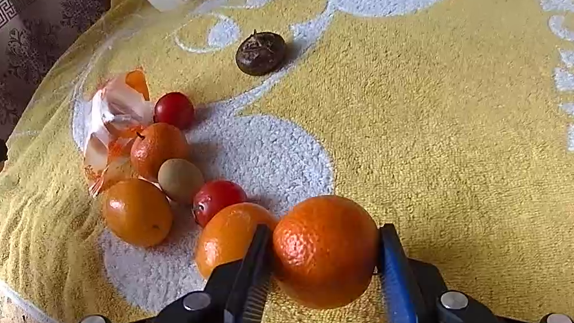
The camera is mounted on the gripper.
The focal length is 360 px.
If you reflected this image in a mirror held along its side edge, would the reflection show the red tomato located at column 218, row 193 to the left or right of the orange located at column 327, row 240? right
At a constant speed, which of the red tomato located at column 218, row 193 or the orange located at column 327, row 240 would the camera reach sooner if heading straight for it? the orange
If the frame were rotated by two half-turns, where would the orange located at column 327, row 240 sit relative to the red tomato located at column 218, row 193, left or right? right
